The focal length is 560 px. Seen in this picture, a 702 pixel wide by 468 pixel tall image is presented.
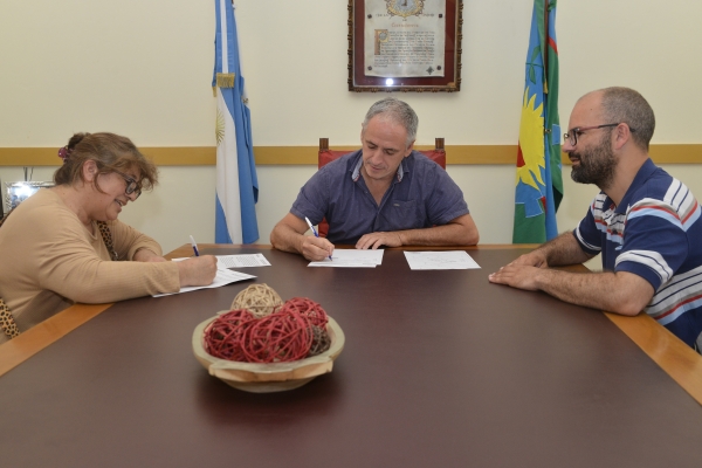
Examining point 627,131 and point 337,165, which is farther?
point 337,165

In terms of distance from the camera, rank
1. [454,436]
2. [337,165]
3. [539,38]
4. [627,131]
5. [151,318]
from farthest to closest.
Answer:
[539,38], [337,165], [627,131], [151,318], [454,436]

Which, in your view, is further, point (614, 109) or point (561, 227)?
point (561, 227)

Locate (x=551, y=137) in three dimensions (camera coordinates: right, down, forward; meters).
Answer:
(1.14, -0.55, 3.19)

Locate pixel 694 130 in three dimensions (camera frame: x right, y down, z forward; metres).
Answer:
(2.12, -0.64, 3.49)

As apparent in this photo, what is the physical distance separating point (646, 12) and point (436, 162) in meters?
1.72

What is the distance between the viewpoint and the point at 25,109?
11.7 ft

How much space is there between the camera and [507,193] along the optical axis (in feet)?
11.8

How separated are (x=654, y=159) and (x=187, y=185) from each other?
294 centimetres

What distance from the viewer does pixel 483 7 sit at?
337cm

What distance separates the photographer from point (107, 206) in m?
1.78

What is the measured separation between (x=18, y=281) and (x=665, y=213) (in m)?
1.77

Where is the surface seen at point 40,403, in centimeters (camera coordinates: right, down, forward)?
(-51, 28, 93)

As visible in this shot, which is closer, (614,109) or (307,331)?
(307,331)

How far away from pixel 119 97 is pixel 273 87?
0.97 meters

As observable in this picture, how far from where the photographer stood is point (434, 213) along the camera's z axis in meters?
2.51

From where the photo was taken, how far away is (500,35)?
11.1 ft

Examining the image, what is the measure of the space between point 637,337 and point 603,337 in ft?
0.25

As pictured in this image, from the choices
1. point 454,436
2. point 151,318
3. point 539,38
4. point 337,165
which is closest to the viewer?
point 454,436

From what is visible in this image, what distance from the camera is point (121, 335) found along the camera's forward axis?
1.25 m

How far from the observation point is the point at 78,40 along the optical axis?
137 inches

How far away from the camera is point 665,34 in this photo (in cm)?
339

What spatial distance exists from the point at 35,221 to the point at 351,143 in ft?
7.34
